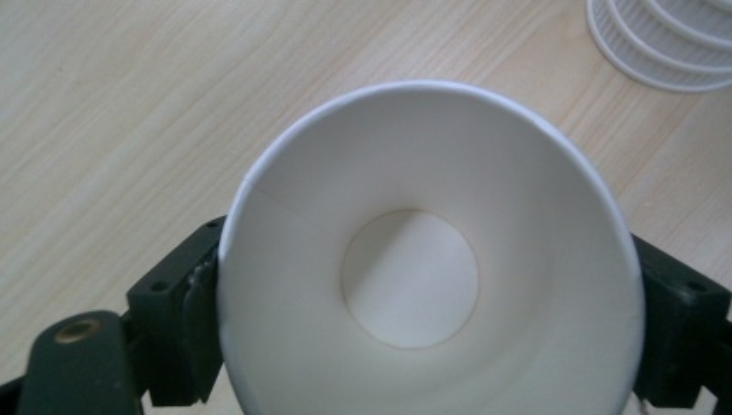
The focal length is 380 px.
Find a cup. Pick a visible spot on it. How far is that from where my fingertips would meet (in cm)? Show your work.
Where the fingertips would meet: pixel (398, 232), depth ≈ 11.4 cm
Cup: pixel (423, 286), depth ≈ 12.6 cm
Forward = object depth − fingertip depth = 12.6 − 11.4 = 1.2 cm
Right of the fingertips ≈ 1.0 cm
Down from the fingertips ≈ 1.9 cm
Distance = √(forward² + right² + down²) = √(1.2² + 1.0² + 1.9²) = 2.5 cm
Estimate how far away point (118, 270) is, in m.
0.17
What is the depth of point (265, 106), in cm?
17.6
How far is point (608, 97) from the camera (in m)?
0.16
